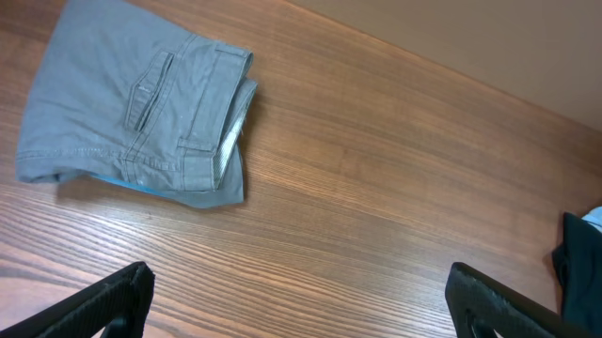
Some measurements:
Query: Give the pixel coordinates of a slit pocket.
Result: <150, 89>
